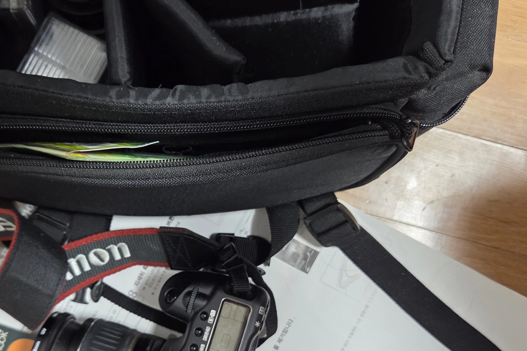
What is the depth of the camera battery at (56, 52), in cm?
37.0
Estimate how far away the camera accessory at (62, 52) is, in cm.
37.0
